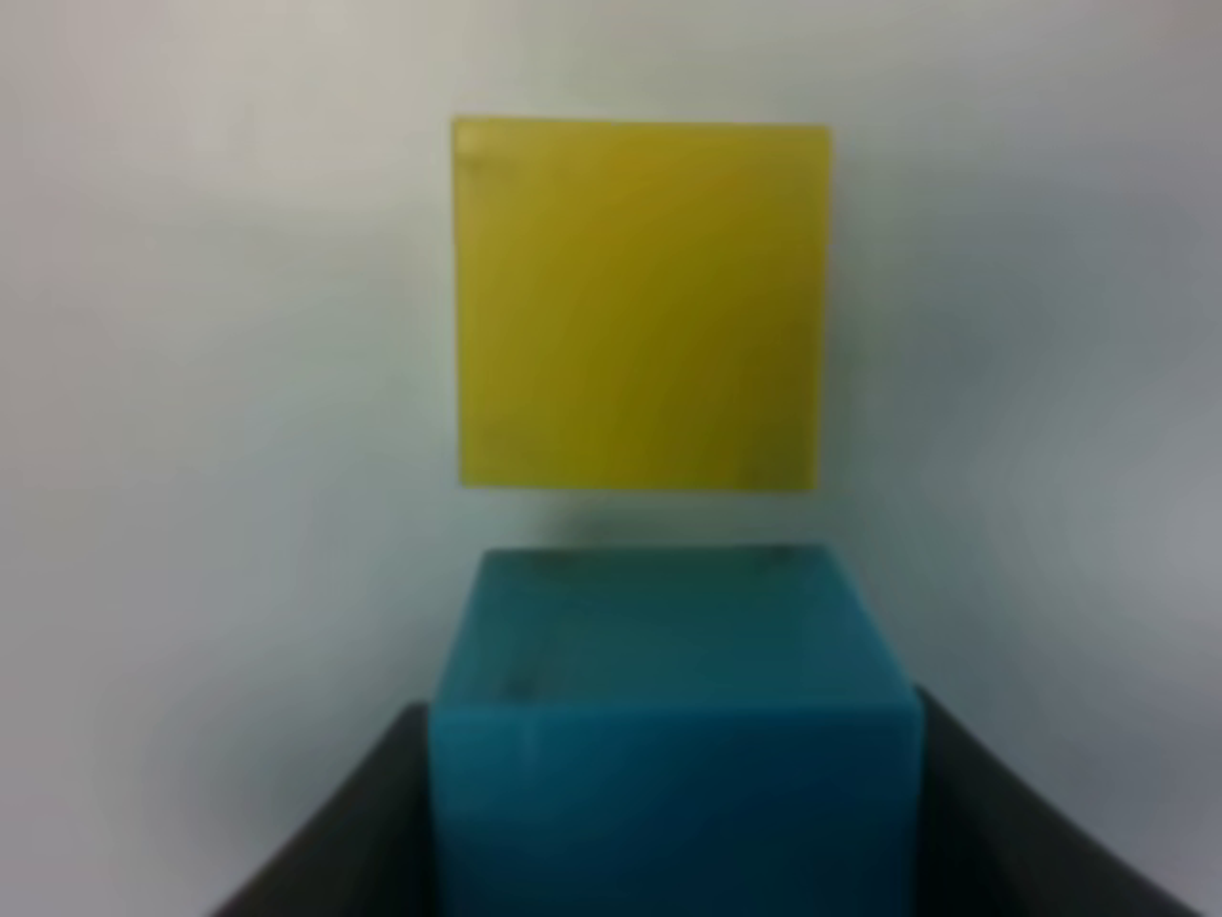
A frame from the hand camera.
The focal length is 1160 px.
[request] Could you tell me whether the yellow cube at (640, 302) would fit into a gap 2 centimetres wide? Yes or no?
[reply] No
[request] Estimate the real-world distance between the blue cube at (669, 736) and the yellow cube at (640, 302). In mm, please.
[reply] About 46 millimetres
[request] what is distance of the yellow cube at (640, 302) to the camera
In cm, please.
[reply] About 12.5 centimetres
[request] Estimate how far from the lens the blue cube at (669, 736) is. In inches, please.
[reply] About 4.3 inches
